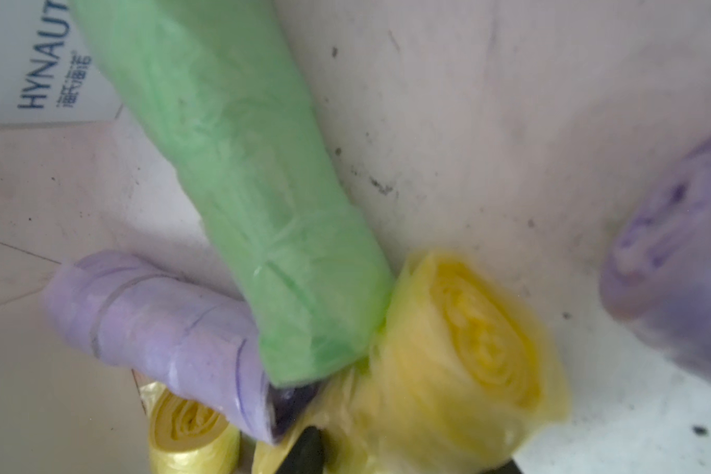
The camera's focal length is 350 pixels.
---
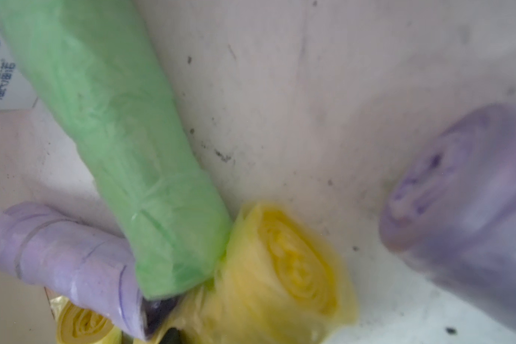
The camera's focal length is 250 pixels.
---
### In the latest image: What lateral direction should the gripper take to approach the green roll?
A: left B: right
A

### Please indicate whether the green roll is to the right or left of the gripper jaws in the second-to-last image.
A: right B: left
B

